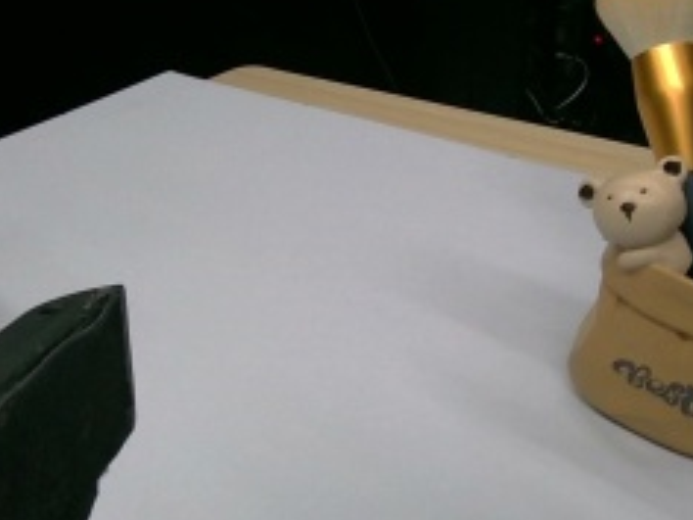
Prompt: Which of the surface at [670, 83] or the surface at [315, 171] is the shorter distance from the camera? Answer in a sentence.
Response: The surface at [670, 83] and the surface at [315, 171] differ in depth, and the closer of them is the surface at [670, 83].

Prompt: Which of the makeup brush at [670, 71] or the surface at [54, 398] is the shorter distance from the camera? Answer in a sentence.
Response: The makeup brush at [670, 71] and the surface at [54, 398] differ in depth, and the closer of them is the surface at [54, 398].

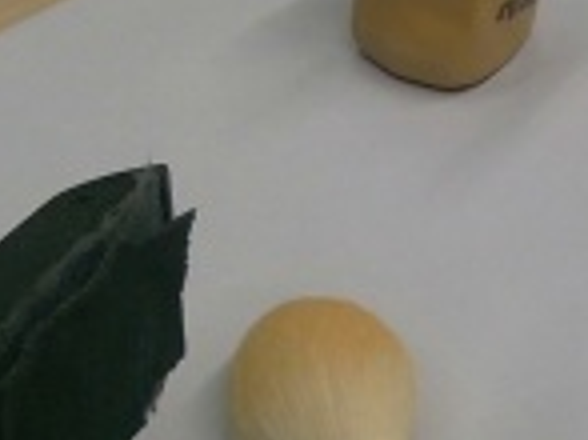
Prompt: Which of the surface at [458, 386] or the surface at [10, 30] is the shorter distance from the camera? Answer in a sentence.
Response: The surface at [458, 386] and the surface at [10, 30] differ in depth, and the closer of them is the surface at [458, 386].

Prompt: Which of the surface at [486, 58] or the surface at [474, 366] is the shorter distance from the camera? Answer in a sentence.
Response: The surface at [486, 58] and the surface at [474, 366] differ in depth, and the closer of them is the surface at [474, 366].

